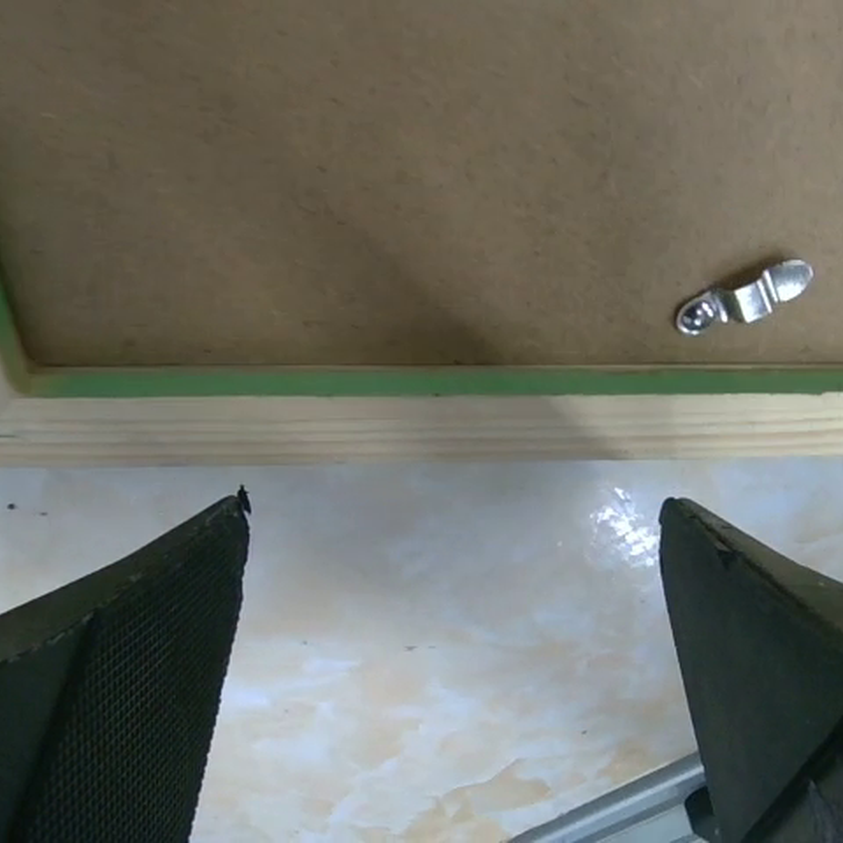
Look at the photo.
To line up with the small metal clip, the gripper must shift right.
Looking down the gripper's axis, the fingertips are behind the small metal clip by 3.0 centimeters.
